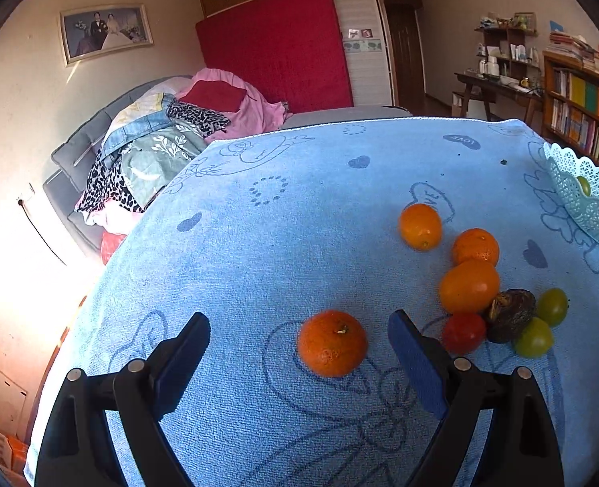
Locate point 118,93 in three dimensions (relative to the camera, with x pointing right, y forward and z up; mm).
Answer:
(-1502, 1348, 1255)

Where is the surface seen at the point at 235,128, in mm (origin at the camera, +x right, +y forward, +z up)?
(-352, 1223, 631)

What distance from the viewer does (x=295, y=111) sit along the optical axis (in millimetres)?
2757

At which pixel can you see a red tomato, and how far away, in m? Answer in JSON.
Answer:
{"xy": [464, 333], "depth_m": 0.111}

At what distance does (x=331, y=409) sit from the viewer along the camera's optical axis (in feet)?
0.379

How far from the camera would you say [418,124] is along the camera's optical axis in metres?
0.421

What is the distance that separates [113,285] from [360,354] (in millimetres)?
262

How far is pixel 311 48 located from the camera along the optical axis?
7.311 ft

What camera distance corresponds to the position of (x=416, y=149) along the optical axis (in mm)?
329

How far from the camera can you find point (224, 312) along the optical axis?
0.578ft

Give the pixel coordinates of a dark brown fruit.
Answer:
[511,315]

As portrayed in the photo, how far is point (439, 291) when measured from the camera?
0.143m

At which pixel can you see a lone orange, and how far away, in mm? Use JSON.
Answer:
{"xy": [332, 343], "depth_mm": 118}

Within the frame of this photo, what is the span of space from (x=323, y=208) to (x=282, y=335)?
0.142 m

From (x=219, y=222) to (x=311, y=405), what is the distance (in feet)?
0.699

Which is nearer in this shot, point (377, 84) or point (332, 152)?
point (332, 152)

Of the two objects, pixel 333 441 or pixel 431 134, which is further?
pixel 431 134

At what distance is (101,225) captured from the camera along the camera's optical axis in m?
1.108

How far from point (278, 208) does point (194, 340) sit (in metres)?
0.194

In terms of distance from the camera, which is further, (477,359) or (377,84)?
(377,84)
